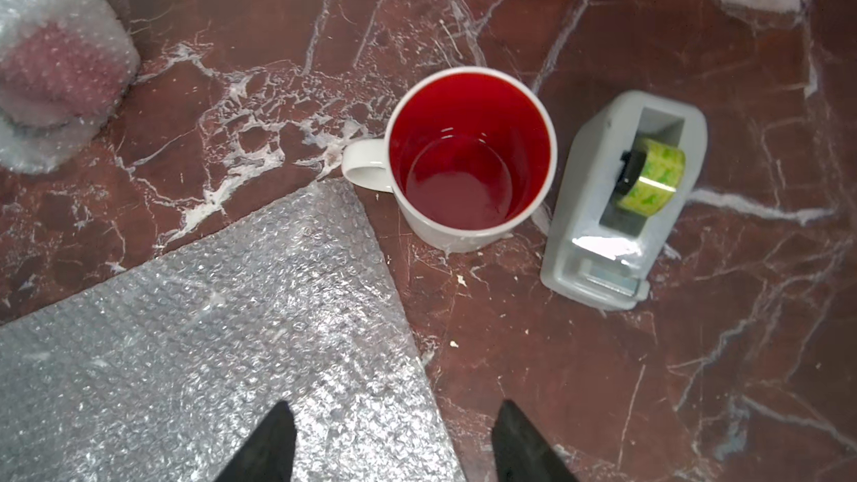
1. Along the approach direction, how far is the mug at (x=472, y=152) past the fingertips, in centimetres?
18.1 centimetres
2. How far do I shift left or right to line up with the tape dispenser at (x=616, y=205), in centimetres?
12.9 centimetres right
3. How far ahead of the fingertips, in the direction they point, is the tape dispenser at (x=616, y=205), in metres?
0.122 metres
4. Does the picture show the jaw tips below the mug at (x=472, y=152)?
yes
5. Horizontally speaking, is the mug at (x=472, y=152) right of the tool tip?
yes
